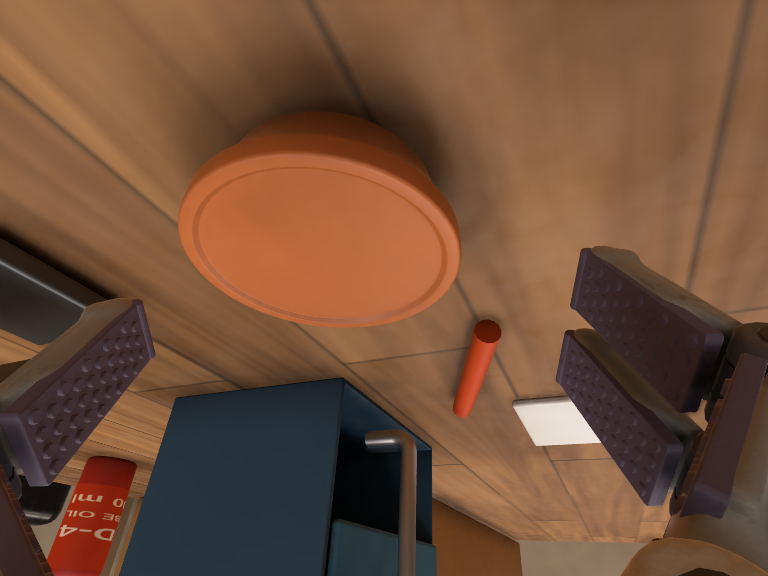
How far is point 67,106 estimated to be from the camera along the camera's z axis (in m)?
0.158

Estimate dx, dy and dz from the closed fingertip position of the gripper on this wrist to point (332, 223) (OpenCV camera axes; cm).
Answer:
(-1.1, -3.2, 2.3)

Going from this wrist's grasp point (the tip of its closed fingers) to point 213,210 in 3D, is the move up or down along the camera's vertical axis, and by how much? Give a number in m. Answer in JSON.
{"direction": "up", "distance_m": 0.036}

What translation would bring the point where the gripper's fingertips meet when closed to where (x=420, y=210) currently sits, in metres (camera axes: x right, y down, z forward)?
(0.018, -0.035, 0.013)

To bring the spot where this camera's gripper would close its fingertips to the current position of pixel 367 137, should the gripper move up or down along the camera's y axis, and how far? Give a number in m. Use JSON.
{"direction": "up", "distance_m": 0.059}

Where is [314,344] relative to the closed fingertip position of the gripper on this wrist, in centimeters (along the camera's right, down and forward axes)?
(-4.2, 2.9, 17.9)

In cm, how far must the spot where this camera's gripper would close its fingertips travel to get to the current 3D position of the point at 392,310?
7.0

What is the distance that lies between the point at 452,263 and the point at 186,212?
0.094 meters

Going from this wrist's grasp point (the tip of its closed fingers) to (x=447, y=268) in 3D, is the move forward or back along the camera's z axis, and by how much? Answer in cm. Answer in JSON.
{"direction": "forward", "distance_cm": 3.8}

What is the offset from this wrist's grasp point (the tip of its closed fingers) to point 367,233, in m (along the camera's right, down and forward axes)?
(0.000, -0.029, 0.026)

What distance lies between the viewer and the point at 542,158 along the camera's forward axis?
0.166 meters

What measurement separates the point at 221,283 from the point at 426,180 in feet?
0.320

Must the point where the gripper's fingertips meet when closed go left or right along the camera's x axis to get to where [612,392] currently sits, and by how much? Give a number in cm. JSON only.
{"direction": "right", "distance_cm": 6.2}

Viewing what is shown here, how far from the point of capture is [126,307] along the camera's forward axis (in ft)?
0.385

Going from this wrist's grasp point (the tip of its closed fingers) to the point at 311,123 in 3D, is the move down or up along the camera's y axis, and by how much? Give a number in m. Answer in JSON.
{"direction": "up", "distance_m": 0.063}

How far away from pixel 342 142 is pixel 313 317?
3.86 inches

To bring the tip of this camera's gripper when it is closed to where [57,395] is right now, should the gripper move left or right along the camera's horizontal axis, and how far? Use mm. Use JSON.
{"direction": "left", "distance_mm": 60}

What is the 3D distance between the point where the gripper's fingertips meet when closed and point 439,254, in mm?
48

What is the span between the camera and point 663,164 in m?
0.165

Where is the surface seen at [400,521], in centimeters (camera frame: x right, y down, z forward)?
(1.1, 16.2, 30.9)
